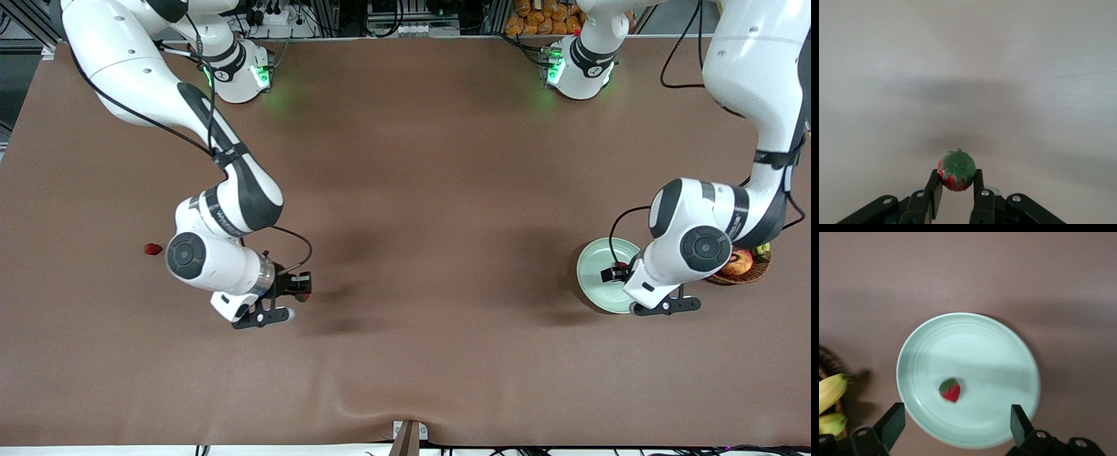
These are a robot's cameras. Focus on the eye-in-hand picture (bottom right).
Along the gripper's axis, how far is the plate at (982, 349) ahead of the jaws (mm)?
Something like 87 mm.
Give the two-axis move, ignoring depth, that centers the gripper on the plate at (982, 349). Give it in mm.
Shift it 28 mm to the right and 50 mm up.
